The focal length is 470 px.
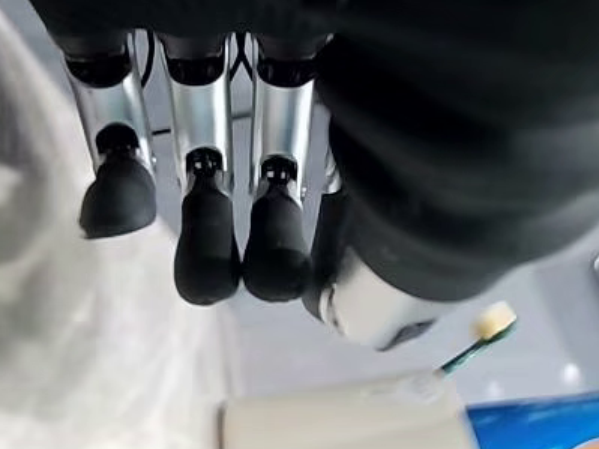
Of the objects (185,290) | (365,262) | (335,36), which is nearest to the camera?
(335,36)

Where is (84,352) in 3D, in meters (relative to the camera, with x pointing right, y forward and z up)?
(-0.082, 0.172, -0.049)

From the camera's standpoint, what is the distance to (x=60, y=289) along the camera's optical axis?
0.165 meters

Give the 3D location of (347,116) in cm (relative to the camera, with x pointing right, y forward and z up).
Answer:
(0.7, 6.9, 1.6)

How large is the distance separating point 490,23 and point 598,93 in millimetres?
14

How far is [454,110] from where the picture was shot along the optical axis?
0.057m

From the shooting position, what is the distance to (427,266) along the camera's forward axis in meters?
0.089

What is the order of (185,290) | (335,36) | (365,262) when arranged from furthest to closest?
(185,290)
(365,262)
(335,36)

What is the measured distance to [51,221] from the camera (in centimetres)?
15.0

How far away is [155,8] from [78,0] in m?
0.010

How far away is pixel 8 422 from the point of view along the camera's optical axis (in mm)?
124

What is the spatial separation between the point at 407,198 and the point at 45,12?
6.2 centimetres

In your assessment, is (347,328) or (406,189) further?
(347,328)

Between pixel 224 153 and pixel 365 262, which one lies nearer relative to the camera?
pixel 365 262

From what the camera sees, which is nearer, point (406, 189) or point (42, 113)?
point (406, 189)

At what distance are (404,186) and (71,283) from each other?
14.2 centimetres

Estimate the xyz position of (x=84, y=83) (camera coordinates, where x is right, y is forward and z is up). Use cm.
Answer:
(-5.3, 11.3, 3.5)

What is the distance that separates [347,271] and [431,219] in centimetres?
3.5

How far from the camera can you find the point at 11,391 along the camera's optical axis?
0.132 meters

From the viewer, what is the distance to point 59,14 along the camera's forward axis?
2.56 inches

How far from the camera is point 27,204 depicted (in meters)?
0.137

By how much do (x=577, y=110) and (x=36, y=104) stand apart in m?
0.136

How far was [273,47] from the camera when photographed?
0.119 meters
